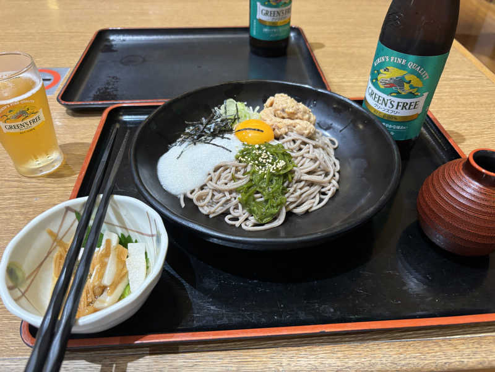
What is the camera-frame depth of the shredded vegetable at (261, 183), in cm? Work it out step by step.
Edges: (265, 142), (265, 224)
Actual size across the view: about 7.3 cm
Apparent size = 224 - 142 = 82 px
Focal length: about 370 px
Distance from the camera = focal length * actual size / apparent size = 370 * 7.3 / 82 = 32.9 cm
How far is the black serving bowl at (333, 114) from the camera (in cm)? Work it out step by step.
Edges: (131, 163), (401, 163)
Actual size across the view: about 24.7 cm
Apparent size = 401 - 131 = 270 px
Distance from the camera = focal length * actual size / apparent size = 370 * 24.7 / 270 = 33.8 cm
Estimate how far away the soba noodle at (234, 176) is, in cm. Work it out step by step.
Edges: (183, 205), (335, 140)
Actual size across the view: about 15.5 cm
Apparent size = sqrt((335 - 183)^2 + (205 - 140)^2) = 165 px
Distance from the camera = focal length * actual size / apparent size = 370 * 15.5 / 165 = 34.8 cm
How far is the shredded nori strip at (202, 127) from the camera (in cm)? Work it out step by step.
Edges: (176, 158), (237, 103)
Actual size across the view: about 8.5 cm
Apparent size = sqrt((237 - 176)^2 + (158 - 103)^2) = 82 px
Distance from the camera = focal length * actual size / apparent size = 370 * 8.5 / 82 = 38.4 cm
